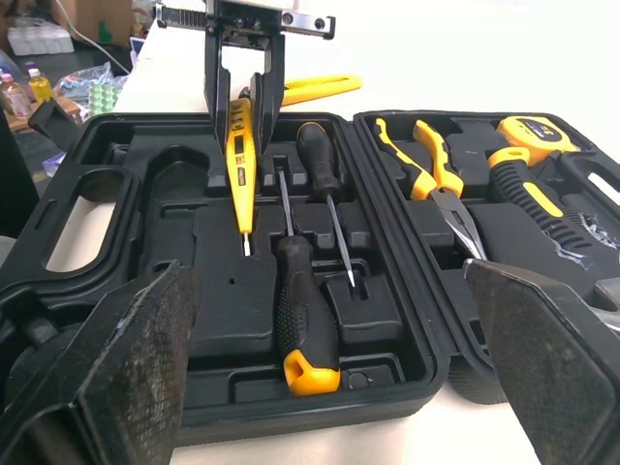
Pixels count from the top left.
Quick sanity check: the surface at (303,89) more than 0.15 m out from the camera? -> yes
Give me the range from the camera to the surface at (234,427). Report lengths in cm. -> 13.2 cm
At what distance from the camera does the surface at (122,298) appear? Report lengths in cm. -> 7.1 cm
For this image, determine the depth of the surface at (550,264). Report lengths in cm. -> 19.9 cm
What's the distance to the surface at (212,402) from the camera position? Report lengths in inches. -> 5.8 in
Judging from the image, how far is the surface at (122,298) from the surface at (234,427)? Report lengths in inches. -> 3.2 in
